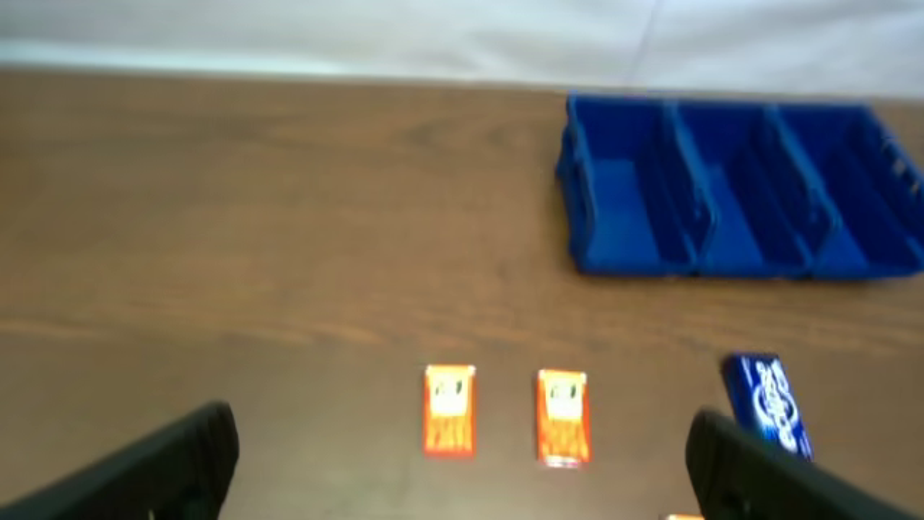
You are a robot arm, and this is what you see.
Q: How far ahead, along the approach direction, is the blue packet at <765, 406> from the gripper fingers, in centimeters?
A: 19.6
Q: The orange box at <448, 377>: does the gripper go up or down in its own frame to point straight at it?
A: down
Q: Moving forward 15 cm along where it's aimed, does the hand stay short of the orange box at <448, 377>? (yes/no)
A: Yes
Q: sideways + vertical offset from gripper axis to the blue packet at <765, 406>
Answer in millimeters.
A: right 214; down 169
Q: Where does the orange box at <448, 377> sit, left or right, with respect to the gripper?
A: left
